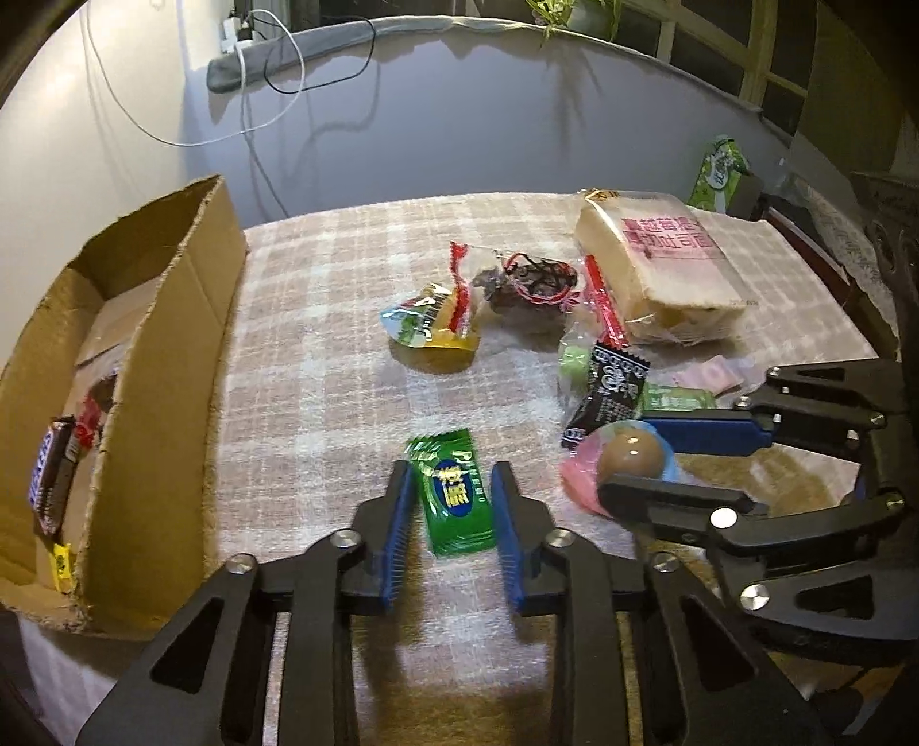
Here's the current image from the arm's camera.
Would the test x > width / 2 evaluate to true for the dark snack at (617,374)?
A) yes
B) no
=> A
Horizontally speaking, is the dark snack between the green candy at (458,508) and the right edge of the image?
A) yes
B) no
=> A
Is less or more of the cardboard box at (183,260) found on the photo's left half than on its right half?
A) more
B) less
=> A
If the image is read out row by row starting from the top, is the green candy at (458,508) reached before the dark snack?
A) yes
B) no
=> B
